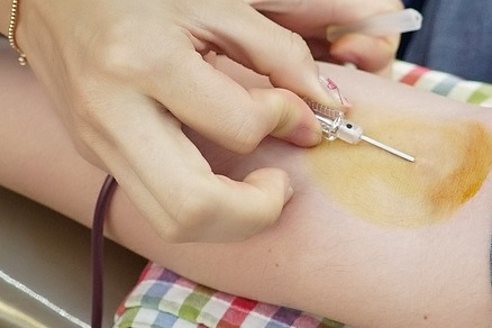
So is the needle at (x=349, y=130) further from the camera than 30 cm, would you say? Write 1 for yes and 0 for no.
1
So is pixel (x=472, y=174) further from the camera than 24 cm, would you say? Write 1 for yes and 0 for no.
1
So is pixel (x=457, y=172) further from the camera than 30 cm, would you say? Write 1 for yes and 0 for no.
1
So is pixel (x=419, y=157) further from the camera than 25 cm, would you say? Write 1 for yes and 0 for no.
1
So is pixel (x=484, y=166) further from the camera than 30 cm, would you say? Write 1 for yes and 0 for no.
1
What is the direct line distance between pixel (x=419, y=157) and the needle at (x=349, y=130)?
about 0.027 m
